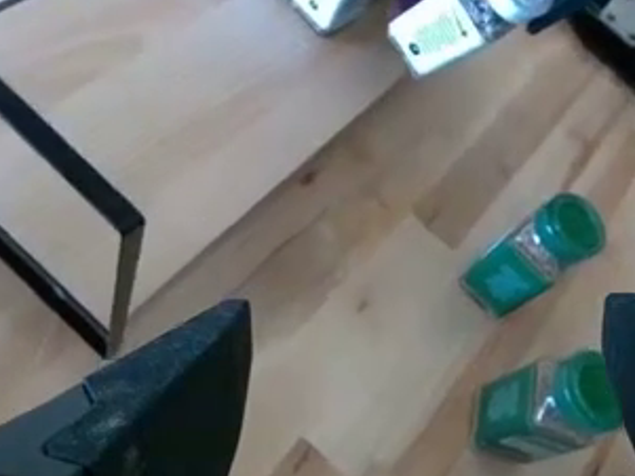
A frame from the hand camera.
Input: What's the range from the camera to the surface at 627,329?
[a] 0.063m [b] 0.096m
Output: [b]
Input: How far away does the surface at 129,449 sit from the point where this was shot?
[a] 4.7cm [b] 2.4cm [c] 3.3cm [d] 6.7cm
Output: [d]
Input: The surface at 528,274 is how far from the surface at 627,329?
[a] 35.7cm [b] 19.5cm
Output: [a]
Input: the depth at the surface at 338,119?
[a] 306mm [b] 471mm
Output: [b]
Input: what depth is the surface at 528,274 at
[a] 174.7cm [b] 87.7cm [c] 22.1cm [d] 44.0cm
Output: [d]
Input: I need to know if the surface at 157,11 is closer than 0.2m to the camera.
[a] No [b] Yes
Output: [a]
